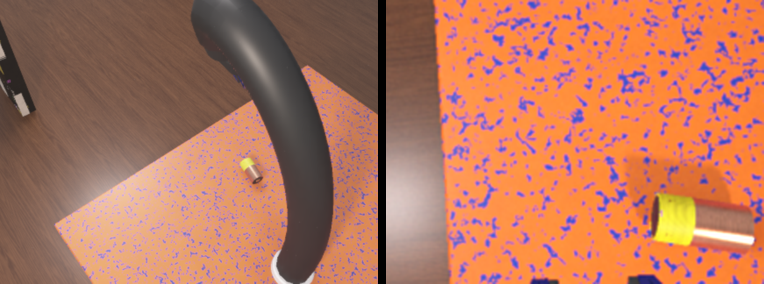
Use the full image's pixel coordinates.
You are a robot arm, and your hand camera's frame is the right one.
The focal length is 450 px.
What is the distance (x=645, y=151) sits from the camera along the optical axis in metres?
0.351

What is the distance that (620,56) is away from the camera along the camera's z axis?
36.2cm

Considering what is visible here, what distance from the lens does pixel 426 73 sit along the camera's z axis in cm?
100.0

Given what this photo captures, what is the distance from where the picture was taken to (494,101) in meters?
0.355

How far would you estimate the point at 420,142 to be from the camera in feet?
3.198

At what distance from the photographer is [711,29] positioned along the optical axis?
36.7 cm

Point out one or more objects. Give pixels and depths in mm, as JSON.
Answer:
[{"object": "battery", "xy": [702, 224], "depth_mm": 311}]

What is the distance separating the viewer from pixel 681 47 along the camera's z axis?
36.4 centimetres
